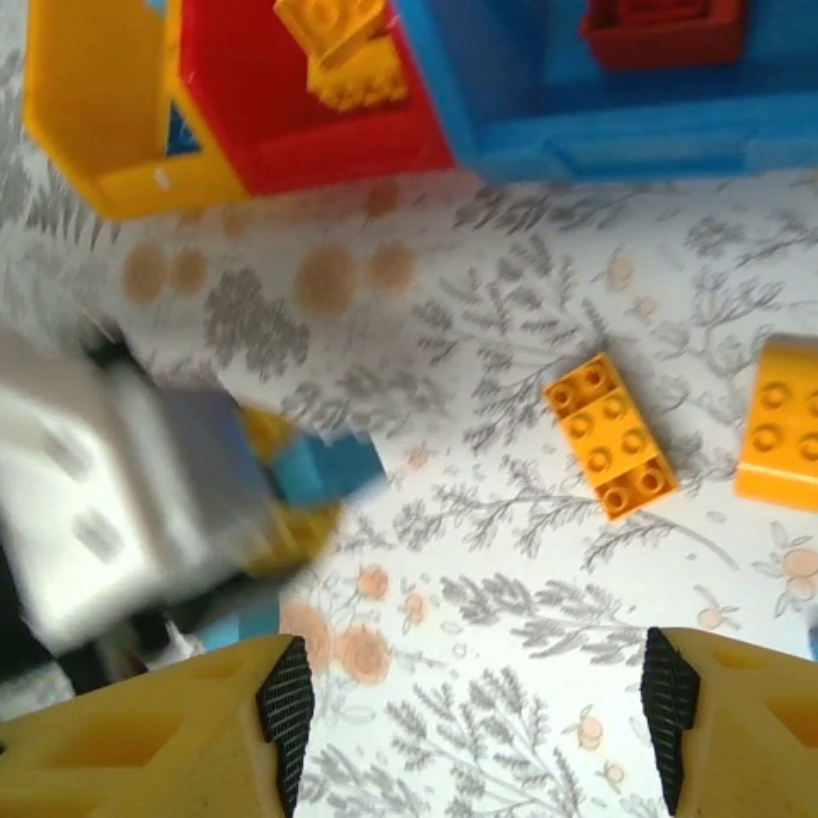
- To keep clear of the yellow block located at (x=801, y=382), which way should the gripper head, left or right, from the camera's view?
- Left.
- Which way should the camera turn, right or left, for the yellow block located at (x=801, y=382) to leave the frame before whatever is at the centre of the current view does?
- Left.
